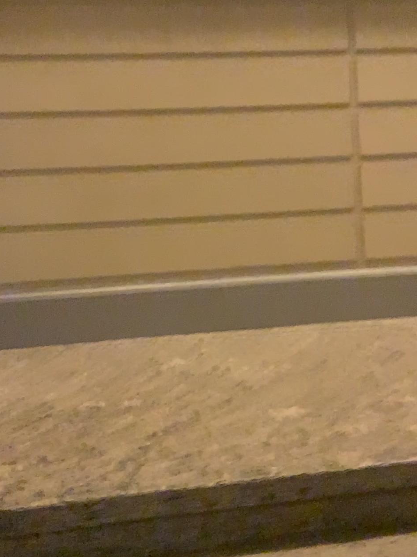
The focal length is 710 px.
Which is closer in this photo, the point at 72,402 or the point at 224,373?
the point at 72,402

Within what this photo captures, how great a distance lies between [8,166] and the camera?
3757 mm

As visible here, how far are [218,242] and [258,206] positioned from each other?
31 centimetres

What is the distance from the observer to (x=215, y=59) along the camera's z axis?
389cm

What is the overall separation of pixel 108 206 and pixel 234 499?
251cm

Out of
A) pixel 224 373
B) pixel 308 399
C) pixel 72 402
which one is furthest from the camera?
pixel 224 373

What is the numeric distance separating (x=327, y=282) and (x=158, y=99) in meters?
1.39

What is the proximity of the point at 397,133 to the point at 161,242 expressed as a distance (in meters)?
1.51

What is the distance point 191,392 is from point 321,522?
33.1 inches

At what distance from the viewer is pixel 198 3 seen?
386cm

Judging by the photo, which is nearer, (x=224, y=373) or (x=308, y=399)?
(x=308, y=399)

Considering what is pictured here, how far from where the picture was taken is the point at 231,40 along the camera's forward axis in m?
3.90

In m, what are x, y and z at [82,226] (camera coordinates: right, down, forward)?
(-0.69, -0.28, 3.84)

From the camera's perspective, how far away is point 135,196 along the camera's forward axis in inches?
153

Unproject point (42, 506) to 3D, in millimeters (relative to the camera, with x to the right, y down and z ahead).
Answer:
(-354, 483, 1528)

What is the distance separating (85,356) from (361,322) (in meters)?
1.39

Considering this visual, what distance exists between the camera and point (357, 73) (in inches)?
158

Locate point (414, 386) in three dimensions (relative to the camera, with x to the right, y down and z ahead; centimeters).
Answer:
(65, 34, 224)

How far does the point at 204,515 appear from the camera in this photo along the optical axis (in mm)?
1588

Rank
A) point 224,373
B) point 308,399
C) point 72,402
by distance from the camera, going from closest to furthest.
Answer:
point 308,399 < point 72,402 < point 224,373

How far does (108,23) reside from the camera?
379 cm

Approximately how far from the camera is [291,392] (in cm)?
228
